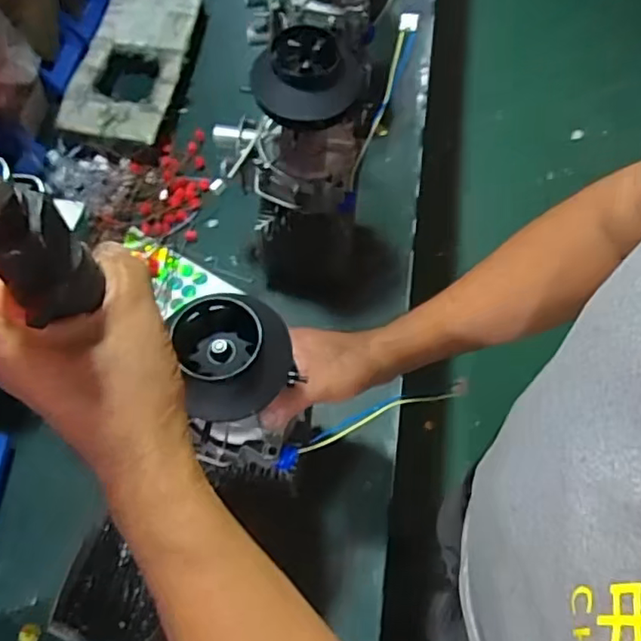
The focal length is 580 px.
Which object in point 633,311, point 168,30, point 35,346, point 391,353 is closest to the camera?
point 633,311

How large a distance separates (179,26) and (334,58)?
22.19 inches

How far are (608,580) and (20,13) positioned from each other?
106.5cm

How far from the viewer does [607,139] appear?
1.983m

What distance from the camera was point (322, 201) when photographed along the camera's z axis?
68.0cm

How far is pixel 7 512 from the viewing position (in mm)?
703

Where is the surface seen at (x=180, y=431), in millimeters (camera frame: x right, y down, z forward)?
(-70, 57, 292)

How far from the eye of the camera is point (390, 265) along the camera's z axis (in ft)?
2.937

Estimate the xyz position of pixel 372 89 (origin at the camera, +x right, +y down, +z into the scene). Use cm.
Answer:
(7.9, -34.1, 90.9)

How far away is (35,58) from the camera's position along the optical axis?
823mm

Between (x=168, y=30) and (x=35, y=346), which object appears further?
(x=168, y=30)

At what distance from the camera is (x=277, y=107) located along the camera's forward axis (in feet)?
1.899

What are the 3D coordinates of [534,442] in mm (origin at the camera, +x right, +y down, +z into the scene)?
(119, 68, 316)

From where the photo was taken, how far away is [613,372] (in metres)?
0.242

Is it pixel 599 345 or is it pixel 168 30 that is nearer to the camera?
pixel 599 345

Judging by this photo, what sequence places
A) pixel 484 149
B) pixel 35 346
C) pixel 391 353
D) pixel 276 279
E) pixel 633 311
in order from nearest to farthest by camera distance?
pixel 633 311, pixel 35 346, pixel 391 353, pixel 276 279, pixel 484 149

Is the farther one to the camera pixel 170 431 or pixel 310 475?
pixel 310 475

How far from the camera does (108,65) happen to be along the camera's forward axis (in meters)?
0.990

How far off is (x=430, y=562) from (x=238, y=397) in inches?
34.57

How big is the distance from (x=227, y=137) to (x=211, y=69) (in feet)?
1.554

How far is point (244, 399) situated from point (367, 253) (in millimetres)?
482

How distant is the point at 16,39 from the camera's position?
0.863m

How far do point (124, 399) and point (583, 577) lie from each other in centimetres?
21.6
